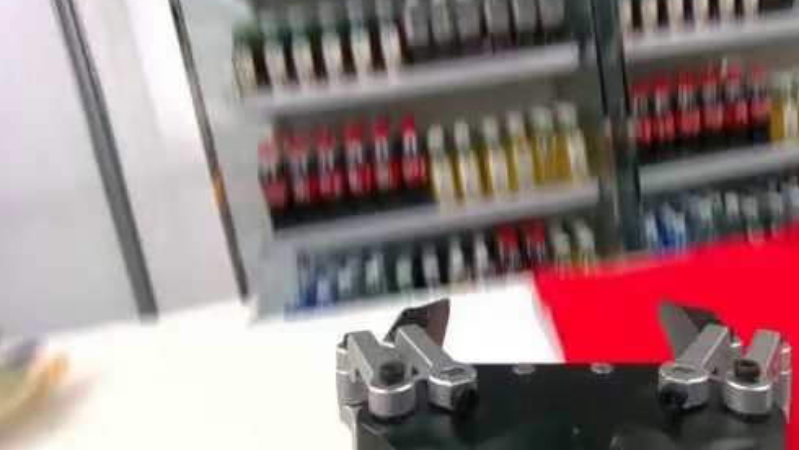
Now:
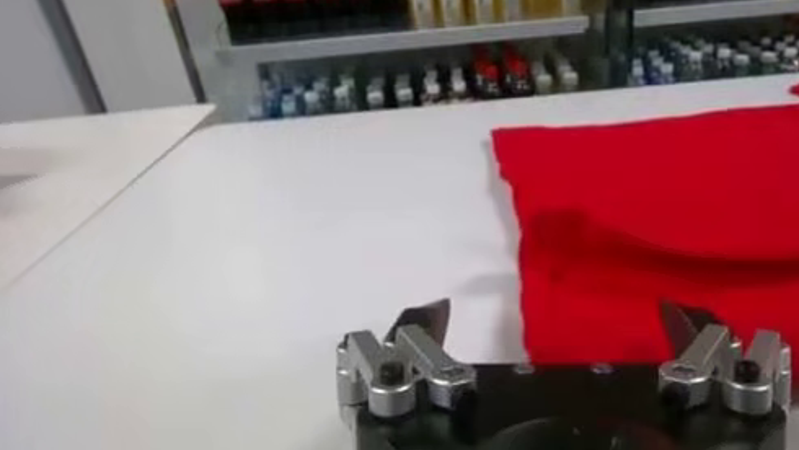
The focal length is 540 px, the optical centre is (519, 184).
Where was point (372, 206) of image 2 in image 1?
hidden
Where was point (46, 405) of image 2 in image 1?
out of view
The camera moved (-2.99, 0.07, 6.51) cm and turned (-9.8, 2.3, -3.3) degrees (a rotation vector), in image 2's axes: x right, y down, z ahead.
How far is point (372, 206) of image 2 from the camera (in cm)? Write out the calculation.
Match in image 1: hidden, so can't triangulate
Estimated depth ≈ 39.1 cm
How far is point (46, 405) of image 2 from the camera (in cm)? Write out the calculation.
Match in image 1: out of view, so can't triangulate
Estimated depth ≈ 24.4 cm
